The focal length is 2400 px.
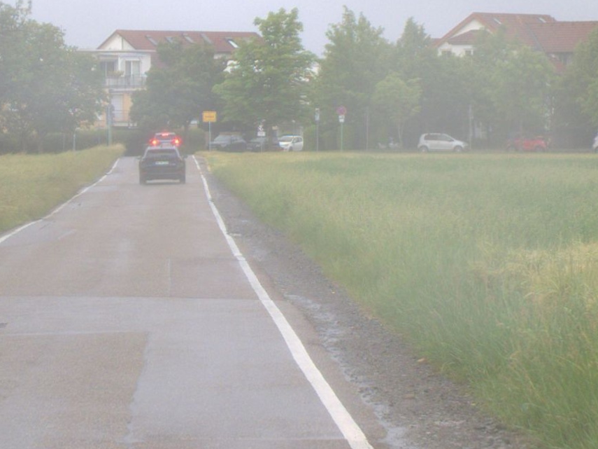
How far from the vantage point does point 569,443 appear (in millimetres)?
11830

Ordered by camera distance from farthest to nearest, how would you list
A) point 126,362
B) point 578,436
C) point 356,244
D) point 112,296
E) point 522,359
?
point 356,244 → point 112,296 → point 126,362 → point 522,359 → point 578,436

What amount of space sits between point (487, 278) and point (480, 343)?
2152mm

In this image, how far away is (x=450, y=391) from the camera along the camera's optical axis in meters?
15.1

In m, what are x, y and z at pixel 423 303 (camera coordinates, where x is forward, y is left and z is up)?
(21.00, -1.09, -0.68)

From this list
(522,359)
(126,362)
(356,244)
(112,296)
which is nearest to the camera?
(522,359)

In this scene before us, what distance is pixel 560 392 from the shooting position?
42.6 feet

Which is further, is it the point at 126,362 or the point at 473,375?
the point at 126,362

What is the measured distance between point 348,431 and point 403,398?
5.35 feet

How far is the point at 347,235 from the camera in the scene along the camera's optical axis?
34861 millimetres

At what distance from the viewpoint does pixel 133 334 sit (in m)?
20.0

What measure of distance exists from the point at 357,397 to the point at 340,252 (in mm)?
18400

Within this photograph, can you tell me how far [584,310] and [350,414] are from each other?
4.85 ft

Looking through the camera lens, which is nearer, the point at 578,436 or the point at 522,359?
the point at 578,436

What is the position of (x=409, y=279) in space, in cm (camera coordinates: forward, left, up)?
(2322, -107, -52)

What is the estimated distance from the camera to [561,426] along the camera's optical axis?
12135mm

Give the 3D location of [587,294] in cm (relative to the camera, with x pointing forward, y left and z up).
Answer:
(1459, -174, -42)

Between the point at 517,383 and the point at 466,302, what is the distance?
4093 mm

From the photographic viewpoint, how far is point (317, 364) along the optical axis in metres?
17.1

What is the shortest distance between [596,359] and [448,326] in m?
5.54

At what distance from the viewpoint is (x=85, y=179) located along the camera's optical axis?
238ft

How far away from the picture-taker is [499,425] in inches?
527

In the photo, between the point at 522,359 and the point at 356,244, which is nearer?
the point at 522,359
